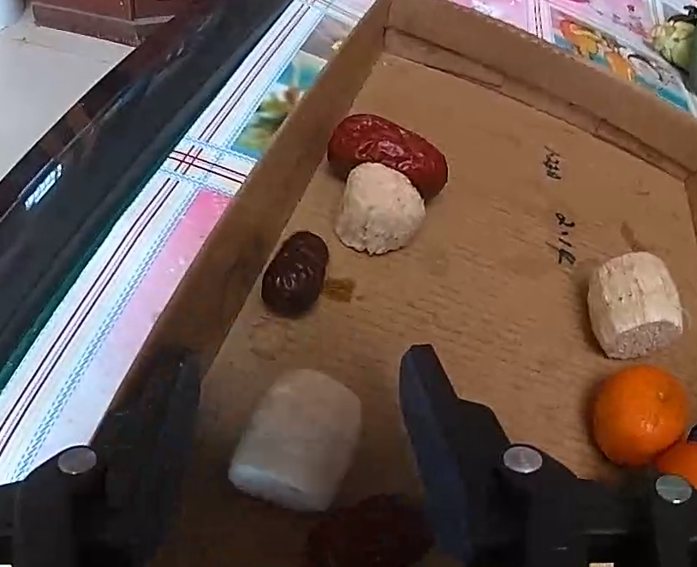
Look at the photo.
Tell me how far into the scene the spot at (578, 348) sits, measured from the camera.
The picture puts the spot at (578, 348) at a depth of 17.7 cm.
Let me know the depth of the spot at (231, 418).
Along the camera's viewing axis, the spot at (231, 418) is 14.1 cm out.
Which is closest to the camera between the spot at (408, 96) and the spot at (216, 434)?
Of the spot at (408, 96) and the spot at (216, 434), the one in front from the camera's view is the spot at (216, 434).
As seen in the photo, which lies farther from the camera: the spot at (618, 141) or the spot at (588, 223)?
In this photo, of the spot at (618, 141) and the spot at (588, 223), the more distant one is the spot at (618, 141).
